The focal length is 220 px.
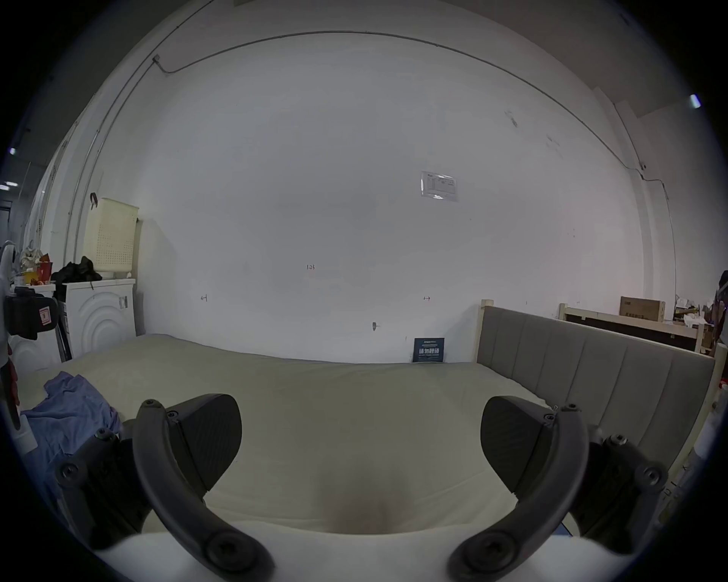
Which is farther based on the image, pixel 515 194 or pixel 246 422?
pixel 515 194

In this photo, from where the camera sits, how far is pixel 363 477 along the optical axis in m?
0.338

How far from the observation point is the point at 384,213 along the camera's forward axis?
1064mm

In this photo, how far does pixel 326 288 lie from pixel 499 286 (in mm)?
1008

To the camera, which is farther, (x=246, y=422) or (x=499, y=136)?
(x=499, y=136)

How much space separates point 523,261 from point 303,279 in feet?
4.413

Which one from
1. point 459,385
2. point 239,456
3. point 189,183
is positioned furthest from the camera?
point 189,183

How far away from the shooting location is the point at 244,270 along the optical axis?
3.355 ft

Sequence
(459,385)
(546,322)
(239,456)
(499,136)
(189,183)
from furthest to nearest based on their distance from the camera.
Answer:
(499,136) > (189,183) > (459,385) > (546,322) > (239,456)

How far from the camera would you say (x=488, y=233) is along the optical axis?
1.116 meters

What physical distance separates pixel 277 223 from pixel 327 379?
0.796 m

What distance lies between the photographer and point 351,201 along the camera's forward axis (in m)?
1.046

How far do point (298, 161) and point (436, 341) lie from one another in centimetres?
124.5

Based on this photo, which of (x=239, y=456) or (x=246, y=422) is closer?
(x=239, y=456)

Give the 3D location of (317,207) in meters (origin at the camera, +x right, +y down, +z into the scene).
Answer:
(-0.241, -0.429, 1.033)

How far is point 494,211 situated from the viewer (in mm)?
1112

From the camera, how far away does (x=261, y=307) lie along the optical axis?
103.9 centimetres

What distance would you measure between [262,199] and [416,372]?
117.0 centimetres

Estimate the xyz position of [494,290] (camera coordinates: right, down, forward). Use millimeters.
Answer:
(778, -9, 1136)

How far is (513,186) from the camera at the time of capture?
111.5 cm

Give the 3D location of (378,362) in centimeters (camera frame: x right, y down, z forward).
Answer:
(7.6, 37.6, 110.2)

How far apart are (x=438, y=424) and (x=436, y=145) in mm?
1393

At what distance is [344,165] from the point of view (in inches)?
40.52
